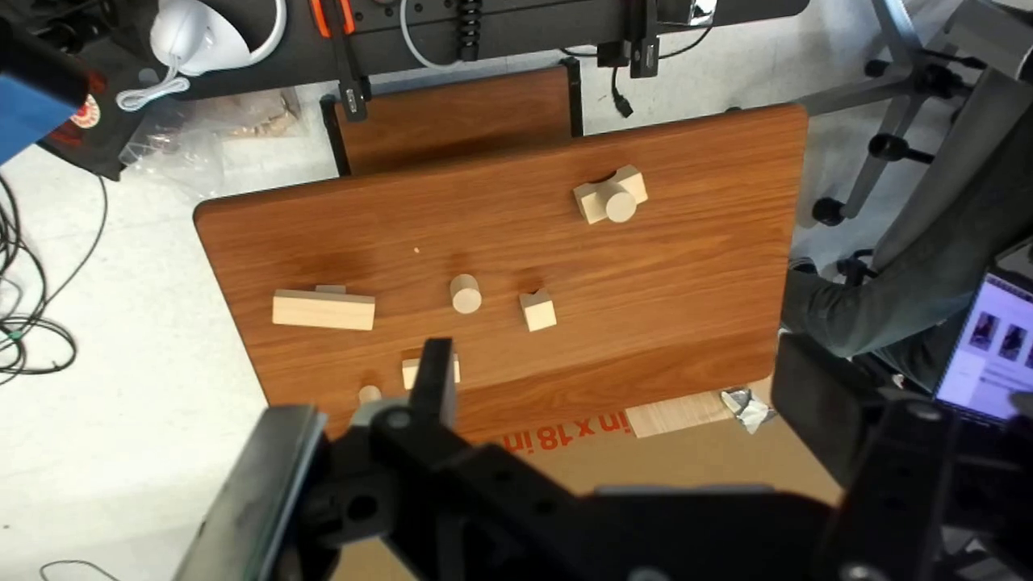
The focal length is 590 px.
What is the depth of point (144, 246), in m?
1.26
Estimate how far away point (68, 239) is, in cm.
121.9
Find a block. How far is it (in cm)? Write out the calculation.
Position in the image: (303, 307)
Edge pixels: (273, 306), (374, 313)
Size in pixels = √((374 - 273)² + (313 - 306)²) = 101 px
Real size ≈ 9.0 cm
Depth = focal length × real size / size in pixels = 590 × 9.0 / 101 = 52.6 cm
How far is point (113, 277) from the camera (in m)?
1.28
